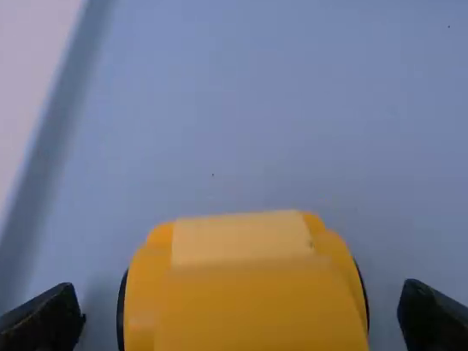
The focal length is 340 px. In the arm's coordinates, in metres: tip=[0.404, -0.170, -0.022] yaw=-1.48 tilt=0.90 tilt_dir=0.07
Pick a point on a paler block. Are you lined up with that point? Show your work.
Paler block: at (239, 238)
Spot straight below the gripper: (239, 300)
Error right in the image ≈ 0.000 m
Error up in the image ≈ 0.012 m
Image right, in the arm's axes = (cos(yaw), sin(yaw)) = (cos(-1.48), sin(-1.48)) = (0.091, -0.996)
Image up, in the arm's axes = (-sin(yaw), cos(yaw)) = (0.996, 0.091)
Move = error right * image right + error up * image up = 0.000 * (0.091, -0.996) + 0.012 * (0.996, 0.091) = (0.012, 0.001) m
Target = tip + move = (0.404, -0.170) + (0.012, 0.001) = (0.416, -0.169) m
Distance to move = sqrt(0.012^2 + 0.001^2) = 0.012 m
Lined up (within 0.02 m)? 0.012 < 0.02, so yes
